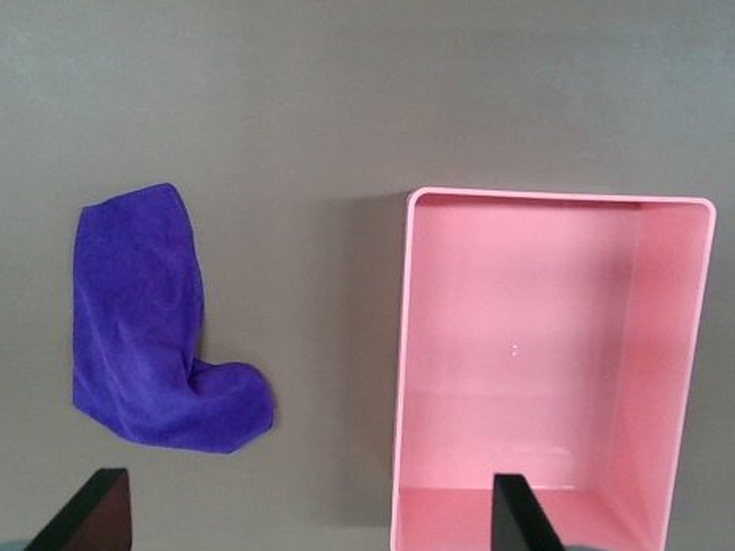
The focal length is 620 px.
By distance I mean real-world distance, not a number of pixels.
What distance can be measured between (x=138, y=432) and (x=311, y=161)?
31.0 centimetres

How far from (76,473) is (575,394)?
50.2 cm

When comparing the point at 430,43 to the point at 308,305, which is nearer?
the point at 430,43

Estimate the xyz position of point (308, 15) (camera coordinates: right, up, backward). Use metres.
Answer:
(-0.051, 0.226, -0.526)

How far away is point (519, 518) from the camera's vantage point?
0.126 m

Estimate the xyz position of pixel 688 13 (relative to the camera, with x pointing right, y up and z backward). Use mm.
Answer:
(284, 233, -539)

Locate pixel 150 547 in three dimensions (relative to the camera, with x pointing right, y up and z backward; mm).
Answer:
(-224, -279, -631)

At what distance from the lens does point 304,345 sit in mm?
591

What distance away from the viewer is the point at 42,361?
1.914ft

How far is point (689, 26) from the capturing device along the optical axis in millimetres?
542

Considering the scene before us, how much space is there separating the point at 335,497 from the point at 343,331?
177mm

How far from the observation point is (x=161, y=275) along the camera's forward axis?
1.841 feet

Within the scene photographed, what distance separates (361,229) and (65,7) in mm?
320

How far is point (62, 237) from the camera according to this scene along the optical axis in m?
0.558

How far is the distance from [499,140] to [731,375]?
335mm

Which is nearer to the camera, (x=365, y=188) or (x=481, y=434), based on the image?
(x=365, y=188)

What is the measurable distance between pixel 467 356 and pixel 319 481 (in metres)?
0.196

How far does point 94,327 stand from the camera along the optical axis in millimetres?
562

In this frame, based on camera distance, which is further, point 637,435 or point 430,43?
point 637,435

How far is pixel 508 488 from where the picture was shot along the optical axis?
0.138 meters

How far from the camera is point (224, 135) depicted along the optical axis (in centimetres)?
54.5
